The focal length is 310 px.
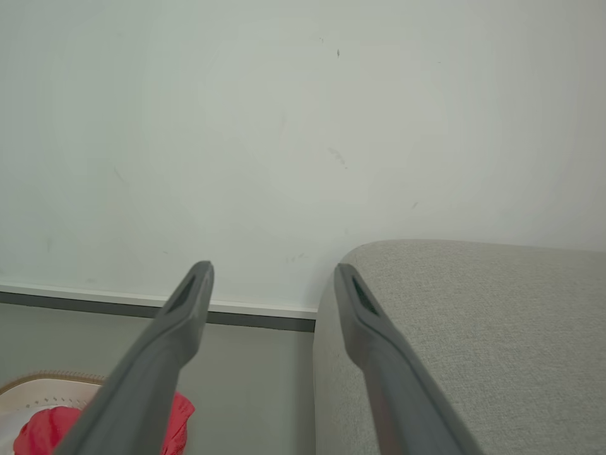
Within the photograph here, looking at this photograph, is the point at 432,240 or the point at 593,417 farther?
the point at 432,240

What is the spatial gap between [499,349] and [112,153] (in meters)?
0.670

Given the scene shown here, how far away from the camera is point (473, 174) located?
0.594 m

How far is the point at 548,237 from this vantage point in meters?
0.645

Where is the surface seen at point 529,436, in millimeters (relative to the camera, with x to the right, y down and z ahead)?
(160, 146, 209)

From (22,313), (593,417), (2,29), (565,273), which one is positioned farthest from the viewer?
(22,313)

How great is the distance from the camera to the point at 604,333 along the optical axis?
0.945 ft

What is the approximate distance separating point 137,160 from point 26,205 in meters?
0.296

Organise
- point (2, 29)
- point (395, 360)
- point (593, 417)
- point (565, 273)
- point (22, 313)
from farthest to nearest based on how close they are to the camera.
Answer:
point (22, 313) > point (2, 29) > point (565, 273) > point (593, 417) > point (395, 360)

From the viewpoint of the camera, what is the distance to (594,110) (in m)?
0.542

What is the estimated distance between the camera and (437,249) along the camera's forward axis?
44.8 centimetres

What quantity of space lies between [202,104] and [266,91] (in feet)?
0.376

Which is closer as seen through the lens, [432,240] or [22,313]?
[432,240]

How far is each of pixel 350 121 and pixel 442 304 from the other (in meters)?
0.350

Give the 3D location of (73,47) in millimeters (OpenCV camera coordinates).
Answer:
(-388, -307, 498)

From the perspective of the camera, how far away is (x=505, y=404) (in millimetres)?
232

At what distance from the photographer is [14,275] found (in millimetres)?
698

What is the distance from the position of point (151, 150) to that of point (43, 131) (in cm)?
21.5

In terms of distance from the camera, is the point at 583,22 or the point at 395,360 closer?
the point at 395,360

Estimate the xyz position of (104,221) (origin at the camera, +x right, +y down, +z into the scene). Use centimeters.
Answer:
(-43.2, -1.5, 63.5)

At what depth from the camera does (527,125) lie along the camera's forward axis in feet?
1.822

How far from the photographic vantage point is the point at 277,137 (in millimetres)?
565

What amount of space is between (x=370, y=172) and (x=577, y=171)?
1.236 ft
